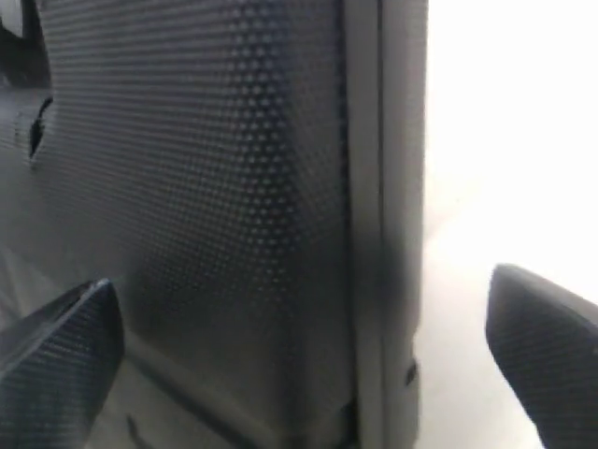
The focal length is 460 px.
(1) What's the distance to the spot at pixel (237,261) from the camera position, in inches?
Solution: I'd estimate 3.6 inches.
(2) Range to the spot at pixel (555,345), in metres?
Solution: That's 0.093 metres.
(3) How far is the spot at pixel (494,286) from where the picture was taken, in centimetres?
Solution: Close to 11.7 centimetres.
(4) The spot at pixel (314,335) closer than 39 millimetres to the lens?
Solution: no
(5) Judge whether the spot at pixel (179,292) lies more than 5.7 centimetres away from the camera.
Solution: yes
